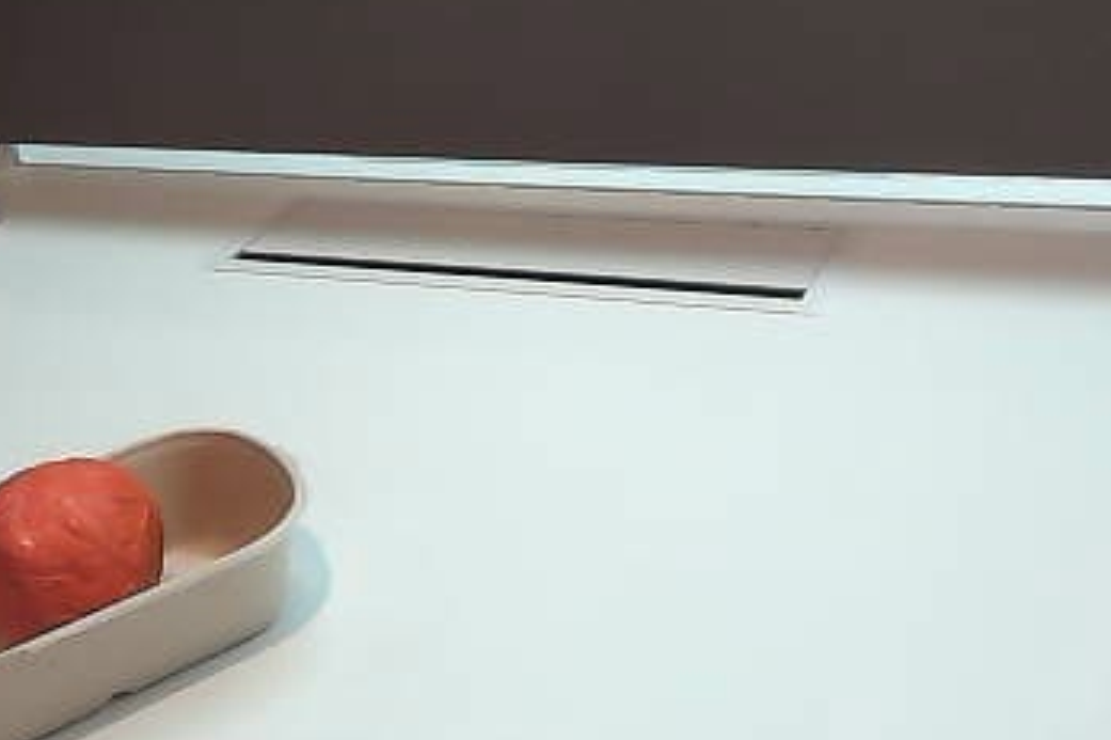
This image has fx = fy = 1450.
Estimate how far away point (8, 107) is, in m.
1.14
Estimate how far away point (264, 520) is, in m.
0.60
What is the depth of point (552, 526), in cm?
61.6
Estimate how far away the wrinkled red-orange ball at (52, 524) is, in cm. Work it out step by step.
Real span: about 6.0 cm
Endpoints: (28, 468), (89, 609)
Span in the image = sqrt((89 - 28)^2 + (609 - 468)^2) = 154 px
Depth = focal length * real span / span in the image = 1450 * 6.0 / 154 = 56.5 cm
